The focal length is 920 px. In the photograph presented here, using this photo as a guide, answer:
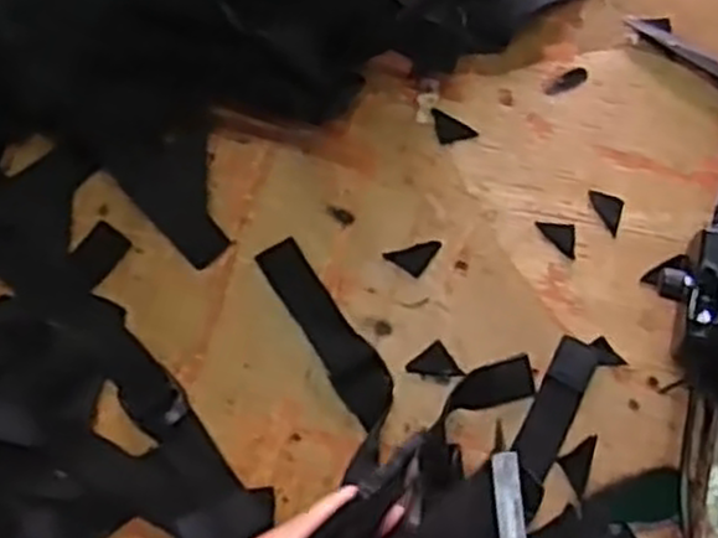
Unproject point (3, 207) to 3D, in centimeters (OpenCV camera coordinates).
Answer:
(-20.4, -3.7, 57.6)

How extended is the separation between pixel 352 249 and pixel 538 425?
15.3cm

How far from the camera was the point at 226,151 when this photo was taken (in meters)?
0.588

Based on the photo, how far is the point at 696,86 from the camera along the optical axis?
55.5cm

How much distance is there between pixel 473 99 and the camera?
577 mm

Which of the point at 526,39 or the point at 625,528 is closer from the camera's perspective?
the point at 625,528

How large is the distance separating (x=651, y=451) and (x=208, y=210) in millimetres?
300

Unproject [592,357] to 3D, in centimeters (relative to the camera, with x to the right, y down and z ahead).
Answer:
(13.6, 5.2, 52.5)

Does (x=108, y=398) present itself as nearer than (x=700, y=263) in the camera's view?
No

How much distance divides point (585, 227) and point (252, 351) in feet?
0.695

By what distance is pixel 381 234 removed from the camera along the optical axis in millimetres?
563

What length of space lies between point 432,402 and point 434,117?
0.585 feet

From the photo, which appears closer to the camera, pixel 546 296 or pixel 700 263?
pixel 700 263

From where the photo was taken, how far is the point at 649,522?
502 mm

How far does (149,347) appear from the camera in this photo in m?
0.566

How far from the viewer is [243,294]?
0.566 m

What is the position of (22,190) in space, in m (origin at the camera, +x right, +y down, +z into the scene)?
(-0.196, -0.048, 0.583)

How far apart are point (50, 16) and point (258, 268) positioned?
17.8 centimetres

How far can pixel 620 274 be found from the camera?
538 mm

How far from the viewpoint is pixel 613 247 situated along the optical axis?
1.780 feet

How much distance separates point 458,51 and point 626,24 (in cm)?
11.2
